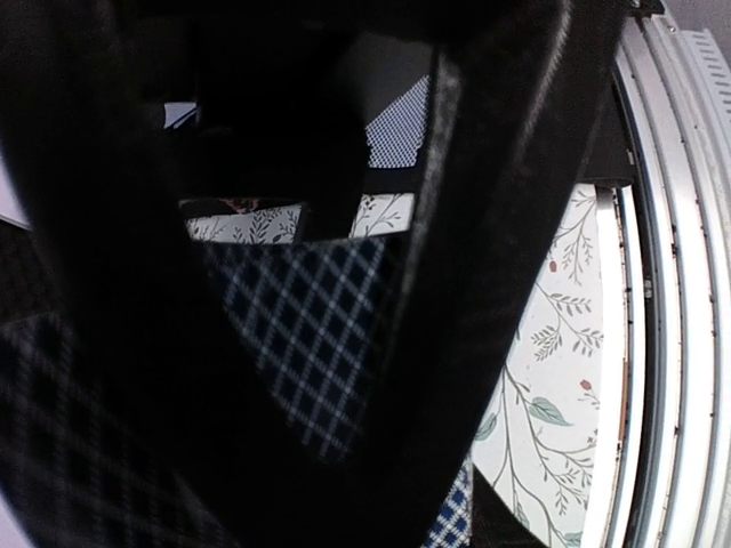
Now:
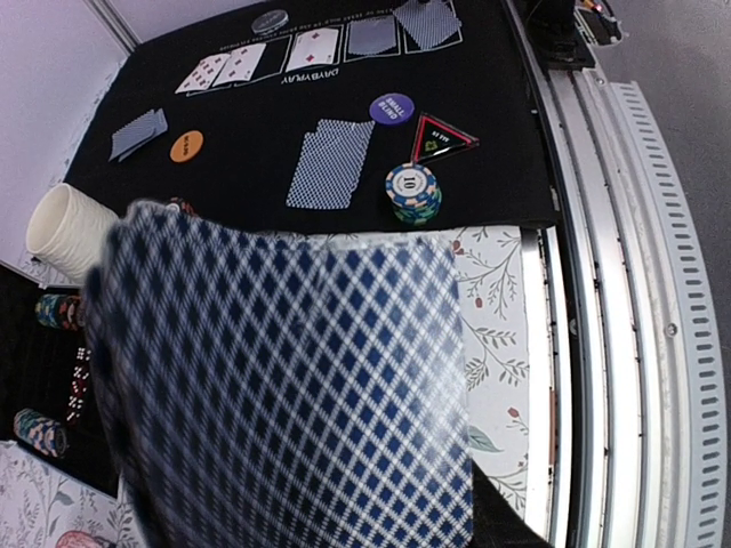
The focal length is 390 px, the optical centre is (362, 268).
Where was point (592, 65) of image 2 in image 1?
[661, 11]
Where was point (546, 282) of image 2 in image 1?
[622, 245]
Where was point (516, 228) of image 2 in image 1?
[591, 187]
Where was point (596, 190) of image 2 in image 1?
[672, 146]
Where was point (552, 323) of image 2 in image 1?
[627, 289]
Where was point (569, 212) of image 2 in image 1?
[645, 171]
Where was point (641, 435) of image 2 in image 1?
[712, 415]
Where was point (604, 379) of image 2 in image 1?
[679, 353]
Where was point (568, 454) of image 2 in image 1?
[637, 430]
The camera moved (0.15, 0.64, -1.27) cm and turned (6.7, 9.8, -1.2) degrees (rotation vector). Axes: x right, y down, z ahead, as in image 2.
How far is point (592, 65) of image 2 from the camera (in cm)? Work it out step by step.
Same point in image 1: (661, 11)
Lens distortion: too large to triangulate
Estimated depth ≈ 34.9 cm
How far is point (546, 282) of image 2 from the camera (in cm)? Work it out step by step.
Same point in image 1: (622, 245)
Lens distortion: too large to triangulate
Estimated depth ≈ 30.5 cm
